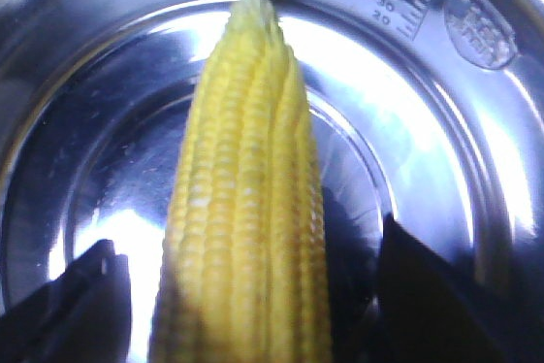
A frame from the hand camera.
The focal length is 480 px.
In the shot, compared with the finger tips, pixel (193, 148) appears higher.
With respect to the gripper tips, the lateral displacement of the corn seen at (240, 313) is 0.3 cm to the left.
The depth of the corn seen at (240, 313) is 9.8 cm.
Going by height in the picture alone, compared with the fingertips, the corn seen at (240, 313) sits lower.
